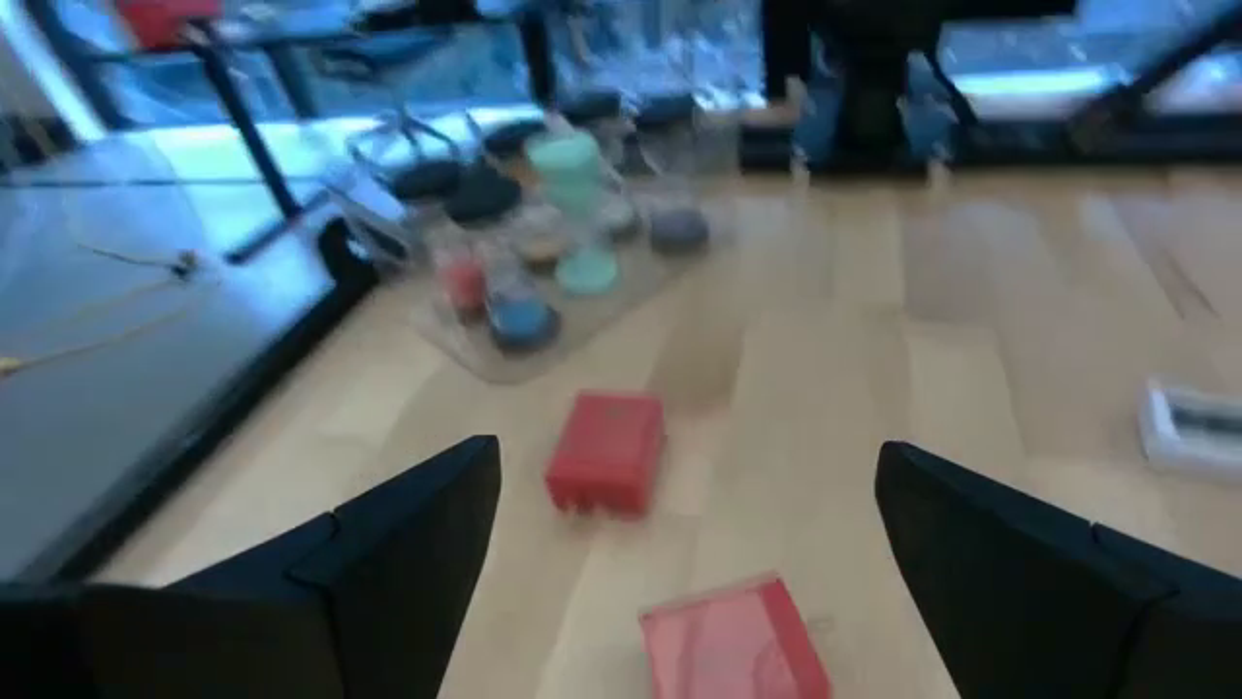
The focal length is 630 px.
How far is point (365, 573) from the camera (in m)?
0.065
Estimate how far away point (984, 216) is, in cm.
44.7
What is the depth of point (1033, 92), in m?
0.571
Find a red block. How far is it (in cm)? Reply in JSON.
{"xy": [606, 459], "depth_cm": 28.9}
